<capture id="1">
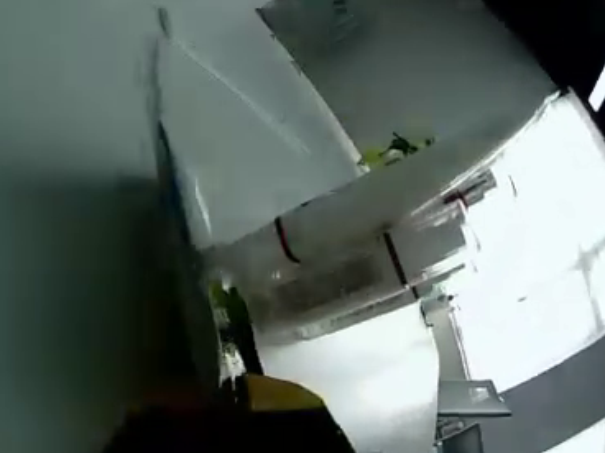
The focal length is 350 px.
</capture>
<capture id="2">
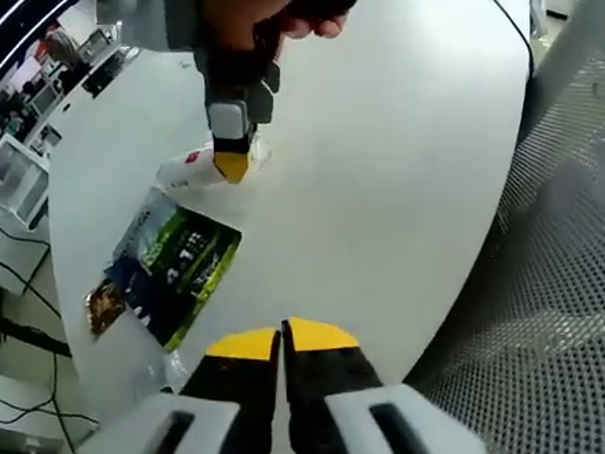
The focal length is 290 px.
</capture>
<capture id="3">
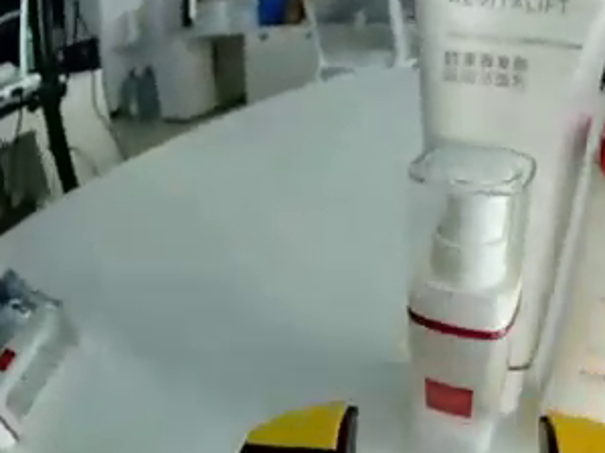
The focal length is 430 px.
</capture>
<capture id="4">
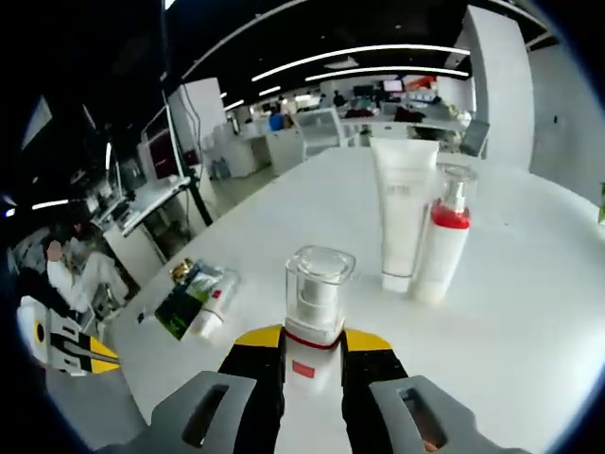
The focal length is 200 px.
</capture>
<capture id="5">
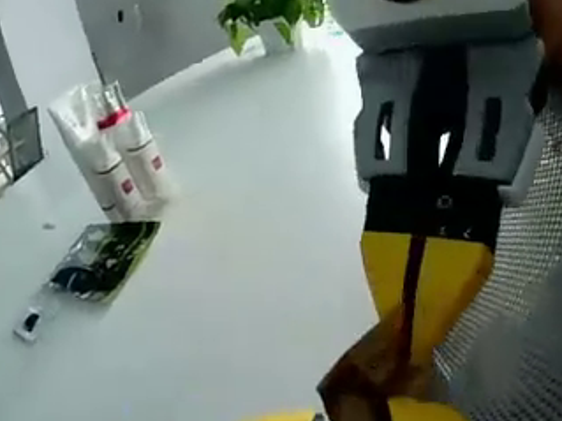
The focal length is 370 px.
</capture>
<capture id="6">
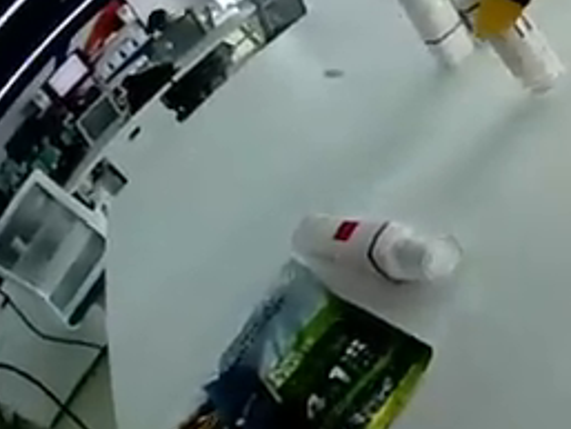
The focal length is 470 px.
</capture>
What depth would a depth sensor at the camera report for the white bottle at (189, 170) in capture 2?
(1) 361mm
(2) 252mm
(2) 252mm
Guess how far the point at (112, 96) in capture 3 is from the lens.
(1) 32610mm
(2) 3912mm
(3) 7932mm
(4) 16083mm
(2) 3912mm
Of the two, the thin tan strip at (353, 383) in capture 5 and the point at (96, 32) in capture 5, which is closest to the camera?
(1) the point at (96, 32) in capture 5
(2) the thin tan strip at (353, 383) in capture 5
(2) the thin tan strip at (353, 383) in capture 5
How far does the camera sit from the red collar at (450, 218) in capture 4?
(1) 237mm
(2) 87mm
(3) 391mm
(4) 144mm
(4) 144mm
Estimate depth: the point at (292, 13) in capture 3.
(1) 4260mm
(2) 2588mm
(2) 2588mm
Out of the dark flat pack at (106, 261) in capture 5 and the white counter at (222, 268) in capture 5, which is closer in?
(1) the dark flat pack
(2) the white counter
(2) the white counter
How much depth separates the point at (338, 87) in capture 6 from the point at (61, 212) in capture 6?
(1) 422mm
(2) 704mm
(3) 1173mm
(3) 1173mm
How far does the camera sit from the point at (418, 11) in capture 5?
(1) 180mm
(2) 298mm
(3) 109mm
(3) 109mm
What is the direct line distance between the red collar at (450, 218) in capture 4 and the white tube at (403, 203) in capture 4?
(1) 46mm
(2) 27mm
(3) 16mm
(1) 46mm
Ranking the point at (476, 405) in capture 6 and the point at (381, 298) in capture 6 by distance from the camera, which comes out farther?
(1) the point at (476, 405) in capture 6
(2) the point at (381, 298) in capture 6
(2) the point at (381, 298) in capture 6
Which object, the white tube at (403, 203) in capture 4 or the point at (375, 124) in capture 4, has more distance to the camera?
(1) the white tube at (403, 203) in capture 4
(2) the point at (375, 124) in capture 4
(2) the point at (375, 124) in capture 4
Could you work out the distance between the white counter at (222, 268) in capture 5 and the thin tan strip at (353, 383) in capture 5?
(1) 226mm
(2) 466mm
(1) 226mm
